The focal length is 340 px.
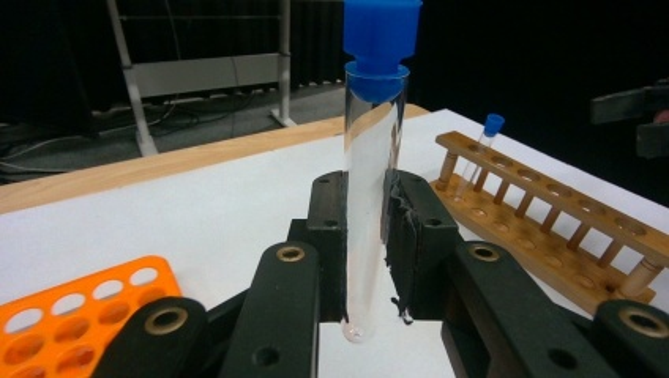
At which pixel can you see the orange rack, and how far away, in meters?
(78, 314), 0.216 meters

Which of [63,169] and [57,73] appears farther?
[63,169]

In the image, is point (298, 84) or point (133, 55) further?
point (298, 84)

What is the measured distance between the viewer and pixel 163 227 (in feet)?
1.162

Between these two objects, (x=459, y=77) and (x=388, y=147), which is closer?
(x=388, y=147)

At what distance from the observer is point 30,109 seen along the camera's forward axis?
1484 millimetres

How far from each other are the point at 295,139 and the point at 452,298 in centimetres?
52.7

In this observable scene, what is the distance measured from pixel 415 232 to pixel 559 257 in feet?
1.154

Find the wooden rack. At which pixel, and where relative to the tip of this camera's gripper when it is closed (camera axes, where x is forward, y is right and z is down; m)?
[553, 219], offset (0.253, 0.225, 0.025)

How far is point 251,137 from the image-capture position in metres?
0.576

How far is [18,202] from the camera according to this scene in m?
0.390

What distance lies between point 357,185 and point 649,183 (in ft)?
3.551

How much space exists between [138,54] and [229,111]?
55.1cm

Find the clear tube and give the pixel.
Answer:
(371, 196)

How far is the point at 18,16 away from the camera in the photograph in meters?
1.236

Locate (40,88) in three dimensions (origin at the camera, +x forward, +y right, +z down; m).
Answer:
(1.403, -1.215, -0.417)

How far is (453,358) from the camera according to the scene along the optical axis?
0.238ft

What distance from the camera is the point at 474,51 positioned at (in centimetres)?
116.1

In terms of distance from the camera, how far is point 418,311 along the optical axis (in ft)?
0.267

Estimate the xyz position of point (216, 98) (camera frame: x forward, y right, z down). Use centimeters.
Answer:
(224.1, -77.2, -60.0)
